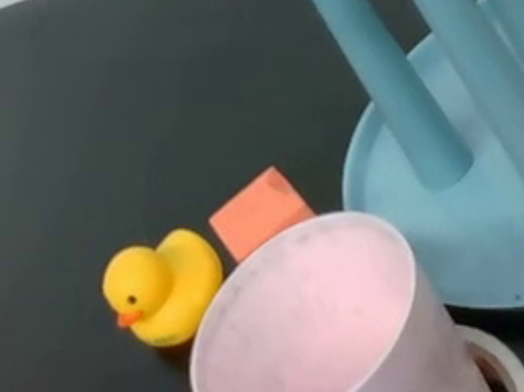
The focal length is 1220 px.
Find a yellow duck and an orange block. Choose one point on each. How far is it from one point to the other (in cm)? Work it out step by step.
Yellow duck: at (160, 287), depth: about 48.5 cm
Orange block: at (264, 207), depth: about 47.0 cm
Gap in the image plane: about 5.3 cm
Depth gap = 48.5 - 47.0 = 1.5 cm
Total distance = sqrt(gap in the image plane^2 + depth gap^2) = sqrt(5.3^2 + 1.5^2) = 5.5 cm
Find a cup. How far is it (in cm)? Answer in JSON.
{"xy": [332, 362], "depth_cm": 38.6}
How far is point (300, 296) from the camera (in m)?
0.382
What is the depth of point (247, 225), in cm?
46.9
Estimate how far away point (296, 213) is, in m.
0.461
